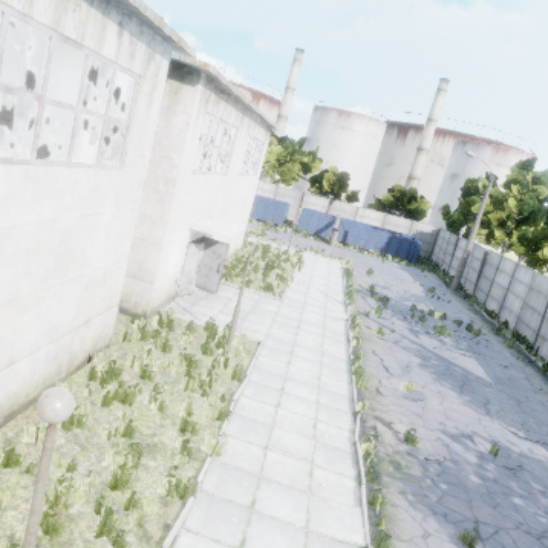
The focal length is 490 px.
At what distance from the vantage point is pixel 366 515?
9381 millimetres

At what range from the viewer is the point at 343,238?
48244 millimetres

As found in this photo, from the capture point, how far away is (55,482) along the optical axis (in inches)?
314

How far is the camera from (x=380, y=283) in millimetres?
33487

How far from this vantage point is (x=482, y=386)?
18777 millimetres

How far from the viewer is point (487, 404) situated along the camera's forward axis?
17079mm

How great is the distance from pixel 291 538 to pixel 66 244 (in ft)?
21.8

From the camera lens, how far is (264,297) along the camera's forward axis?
2238 centimetres

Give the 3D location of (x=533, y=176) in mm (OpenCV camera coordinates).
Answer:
(20561, -7914, 40734)

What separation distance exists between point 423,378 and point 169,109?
12.5 metres

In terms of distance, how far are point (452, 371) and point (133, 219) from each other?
44.7ft

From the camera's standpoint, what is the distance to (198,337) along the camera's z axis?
15.7 m

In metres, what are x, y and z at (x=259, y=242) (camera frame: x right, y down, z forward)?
(-1.17, -2.32, 34.86)

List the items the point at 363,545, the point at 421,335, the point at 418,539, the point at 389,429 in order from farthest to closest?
the point at 421,335 > the point at 389,429 > the point at 418,539 > the point at 363,545

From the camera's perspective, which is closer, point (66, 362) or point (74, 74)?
point (66, 362)

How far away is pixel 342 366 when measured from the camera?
1674 cm

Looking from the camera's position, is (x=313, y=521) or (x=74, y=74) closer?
(x=313, y=521)

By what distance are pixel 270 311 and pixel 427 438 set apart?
8756mm

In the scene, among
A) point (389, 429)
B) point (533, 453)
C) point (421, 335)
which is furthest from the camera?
point (421, 335)

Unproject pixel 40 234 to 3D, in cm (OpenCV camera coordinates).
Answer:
(-410, -70, 823)

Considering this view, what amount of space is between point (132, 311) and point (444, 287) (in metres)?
29.3

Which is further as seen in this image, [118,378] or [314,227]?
[314,227]

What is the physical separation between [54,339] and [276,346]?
8.39m
